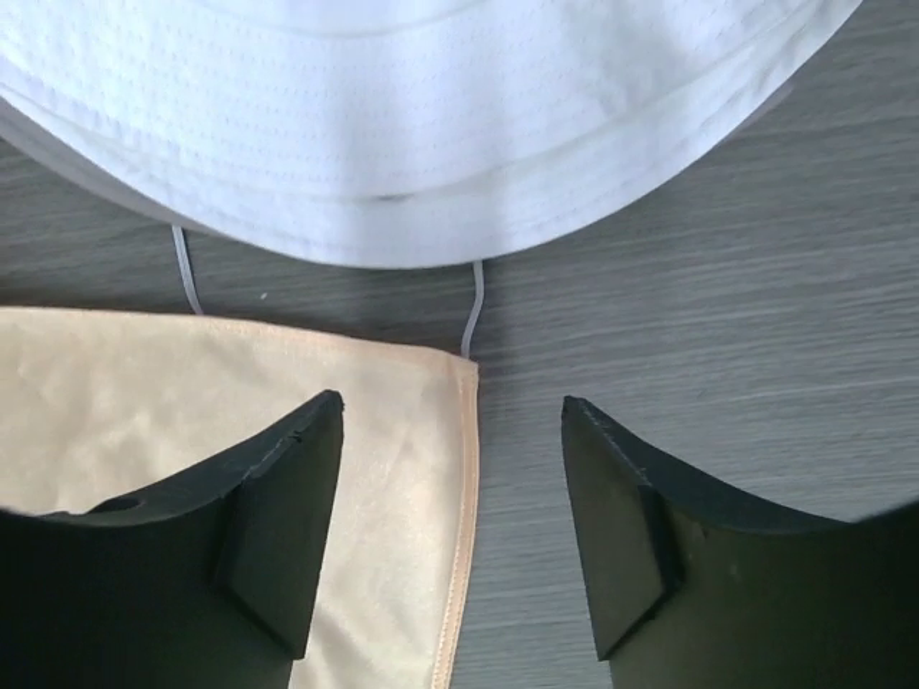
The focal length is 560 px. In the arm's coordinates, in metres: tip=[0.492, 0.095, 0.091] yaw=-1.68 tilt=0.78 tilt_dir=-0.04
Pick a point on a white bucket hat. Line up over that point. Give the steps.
White bucket hat: pixel (346, 132)
Going straight down, the gripper lands at: (467, 371)
Gap right in the image ≈ -0.040 m
Gap up in the image ≈ 0.085 m
Image right, in the arm's axes = (cos(yaw), sin(yaw)) = (cos(-1.68), sin(-1.68)) = (-0.109, -0.994)
Image up, in the arm's axes = (-sin(yaw), cos(yaw)) = (0.994, -0.109)
Move = gap right · image right + gap up · image up = -0.040 · (-0.109, -0.994) + 0.085 · (0.994, -0.109) = (0.089, 0.030) m
Goal = tip + move = (0.492, 0.095) + (0.089, 0.030) = (0.581, 0.125) m
Length of the move = √(0.089² + 0.030²) = 0.094 m
Lined up before the move (within 0.02 m)? 0.094 ≥ 0.02, so no
